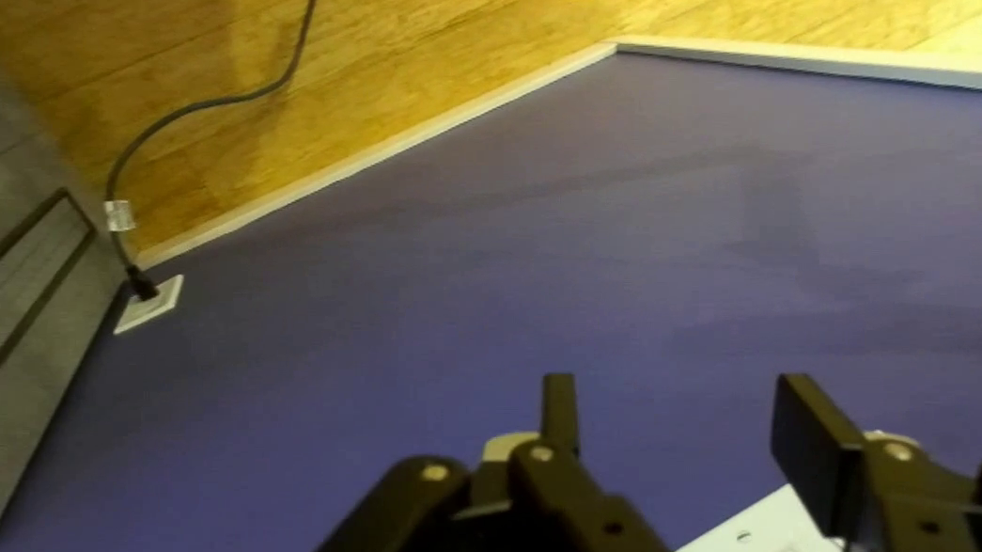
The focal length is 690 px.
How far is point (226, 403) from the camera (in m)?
0.611
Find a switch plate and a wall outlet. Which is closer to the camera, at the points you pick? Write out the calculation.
Switch plate: pixel (745, 535), depth ~ 31.4 cm
Wall outlet: pixel (148, 306), depth ~ 93.8 cm
Comparison: 31.4 < 93.8
Closer: switch plate
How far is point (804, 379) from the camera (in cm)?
16.1
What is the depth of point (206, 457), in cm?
54.6
